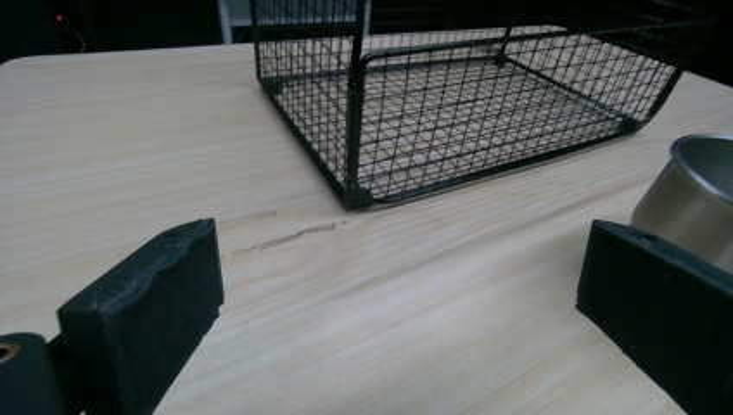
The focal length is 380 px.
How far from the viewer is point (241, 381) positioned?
0.505 feet

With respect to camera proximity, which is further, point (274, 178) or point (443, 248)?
point (274, 178)

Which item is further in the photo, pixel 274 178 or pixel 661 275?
pixel 274 178

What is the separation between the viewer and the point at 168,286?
0.218 feet

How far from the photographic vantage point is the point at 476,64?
47.7 centimetres

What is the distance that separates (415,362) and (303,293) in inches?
2.52

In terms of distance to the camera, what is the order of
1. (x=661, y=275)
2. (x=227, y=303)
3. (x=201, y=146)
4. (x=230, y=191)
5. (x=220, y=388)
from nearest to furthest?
(x=661, y=275), (x=220, y=388), (x=227, y=303), (x=230, y=191), (x=201, y=146)

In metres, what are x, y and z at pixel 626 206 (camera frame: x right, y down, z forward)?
(0.191, -0.001, 0.274)

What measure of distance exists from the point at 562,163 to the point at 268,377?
28.0 cm

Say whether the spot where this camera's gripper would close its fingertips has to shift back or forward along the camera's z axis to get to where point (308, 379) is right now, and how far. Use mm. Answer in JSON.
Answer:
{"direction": "forward", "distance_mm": 43}

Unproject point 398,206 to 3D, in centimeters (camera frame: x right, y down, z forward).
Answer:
(2.1, -0.1, 25.0)

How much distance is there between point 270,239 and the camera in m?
0.216

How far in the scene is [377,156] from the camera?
0.943ft

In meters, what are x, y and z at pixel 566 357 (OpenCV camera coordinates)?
(0.093, 0.070, 0.175)

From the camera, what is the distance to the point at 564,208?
26.6 centimetres

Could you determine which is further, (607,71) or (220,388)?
(607,71)

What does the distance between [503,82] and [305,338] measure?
0.386m

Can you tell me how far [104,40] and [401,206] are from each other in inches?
77.50

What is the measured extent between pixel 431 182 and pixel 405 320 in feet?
0.383

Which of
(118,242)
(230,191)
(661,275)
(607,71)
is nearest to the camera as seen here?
(661,275)

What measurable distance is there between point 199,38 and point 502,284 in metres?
1.973

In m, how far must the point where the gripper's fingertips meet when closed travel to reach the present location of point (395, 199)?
0.133

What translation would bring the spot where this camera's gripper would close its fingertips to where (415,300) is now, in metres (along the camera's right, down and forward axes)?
(0.016, 0.040, 0.079)

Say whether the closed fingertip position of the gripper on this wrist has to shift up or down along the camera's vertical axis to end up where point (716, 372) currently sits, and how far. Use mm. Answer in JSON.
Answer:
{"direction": "down", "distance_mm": 20}

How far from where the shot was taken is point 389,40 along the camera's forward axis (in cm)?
52.1

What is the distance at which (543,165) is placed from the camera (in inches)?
12.13

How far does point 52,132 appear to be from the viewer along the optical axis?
28.2 cm
